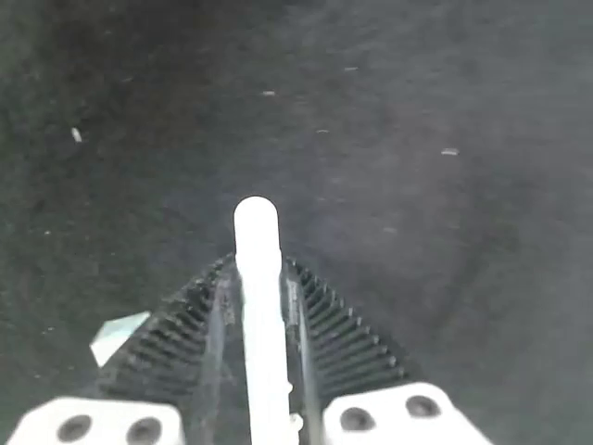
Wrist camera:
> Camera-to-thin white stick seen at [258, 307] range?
0.129 metres
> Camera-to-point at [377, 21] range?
0.134 metres
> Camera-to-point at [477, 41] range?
0.139 metres
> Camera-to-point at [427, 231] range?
0.154 metres
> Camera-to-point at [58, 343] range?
0.150 metres
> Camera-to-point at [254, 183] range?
0.143 metres
